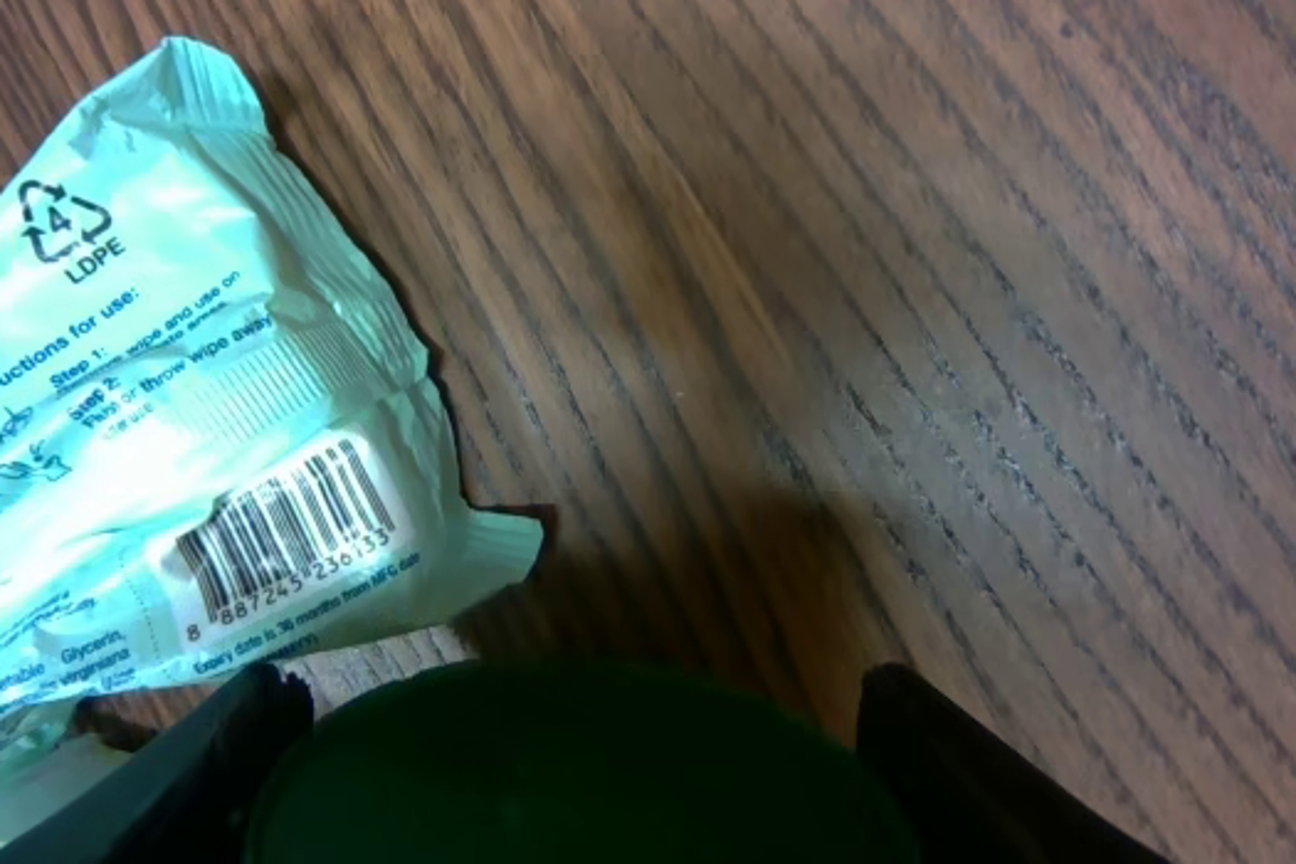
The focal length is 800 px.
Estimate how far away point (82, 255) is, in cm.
9.2
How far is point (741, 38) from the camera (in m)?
0.106
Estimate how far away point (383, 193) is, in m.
0.115
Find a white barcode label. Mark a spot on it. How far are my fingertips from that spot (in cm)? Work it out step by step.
Where the fingertips would meet: at (595, 709), depth ~ 9.5 cm
White barcode label: at (304, 529), depth ~ 9.5 cm
Ahead = object depth - fingertip depth = 9.5 - 9.5 = 0.0 cm
Right of the fingertips ~ -3.5 cm
Down from the fingertips ~ -2.1 cm
Total distance = sqrt(ahead**2 + right**2 + down**2) = sqrt(0.0**2 + (-3.5)**2 + (-2.1)**2) = 4.1 cm
